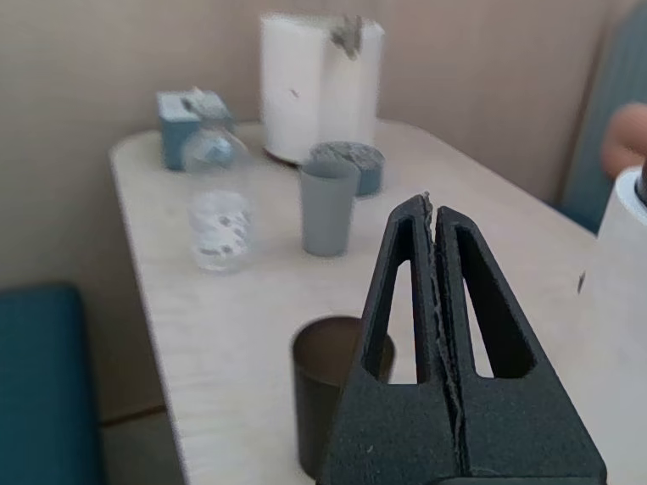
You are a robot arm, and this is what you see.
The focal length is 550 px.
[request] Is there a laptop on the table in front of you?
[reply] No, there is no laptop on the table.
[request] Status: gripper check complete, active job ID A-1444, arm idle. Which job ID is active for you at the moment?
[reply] Job ID A-1444
[request] How far do you reckon the cup @ (317, 403) is from pixel (609, 16)? Answer in m.
[reply] 1.47
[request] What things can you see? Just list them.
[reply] Two cups, a clear bottle, a white cylinder, a small blue box, a round blue-grey object, a table, a gripper
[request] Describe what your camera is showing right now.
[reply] A black gripper is held over a pale table with cups, a clear plastic bottle and a few other items on it, next to a plain wall.
